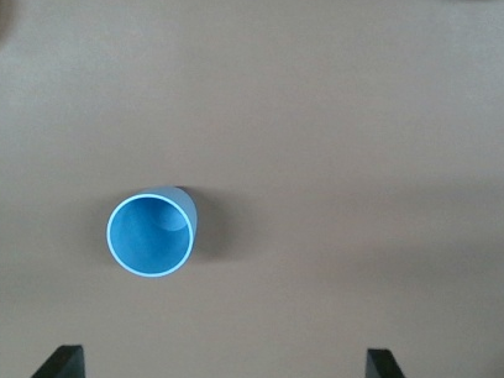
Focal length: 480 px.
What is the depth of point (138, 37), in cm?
50.4
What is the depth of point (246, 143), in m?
0.525
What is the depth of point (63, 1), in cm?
49.7
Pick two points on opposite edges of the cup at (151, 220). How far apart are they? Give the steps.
Actual size ≈ 8.2 cm
Edges: (151, 188), (151, 276)
Size in the image = 276 - 188 = 88 px
